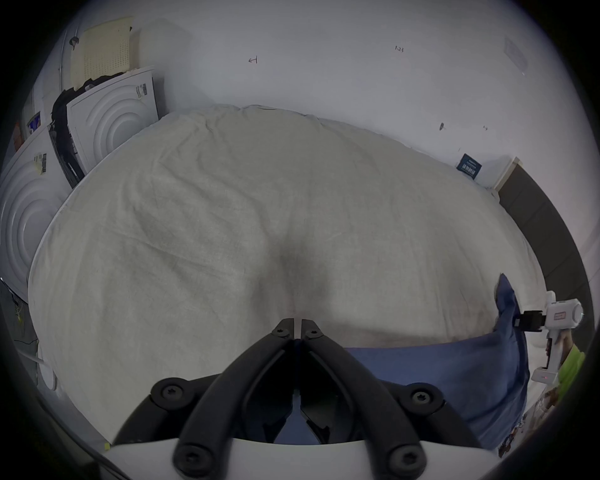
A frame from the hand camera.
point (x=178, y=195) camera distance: 268mm.
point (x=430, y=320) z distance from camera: 198mm.
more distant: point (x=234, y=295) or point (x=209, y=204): Point (x=209, y=204).
